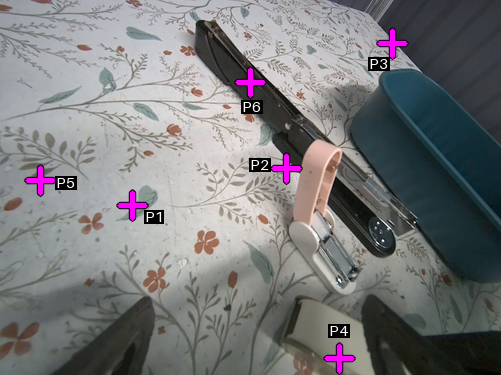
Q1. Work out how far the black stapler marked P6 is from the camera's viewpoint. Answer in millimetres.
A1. About 207 millimetres

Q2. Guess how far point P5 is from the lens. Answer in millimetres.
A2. About 131 millimetres

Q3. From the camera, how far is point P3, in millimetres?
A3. About 547 millimetres

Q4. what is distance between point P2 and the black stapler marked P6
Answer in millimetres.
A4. About 87 millimetres

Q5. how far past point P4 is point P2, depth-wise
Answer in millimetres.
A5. About 98 millimetres

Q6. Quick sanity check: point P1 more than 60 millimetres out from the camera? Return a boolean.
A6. True

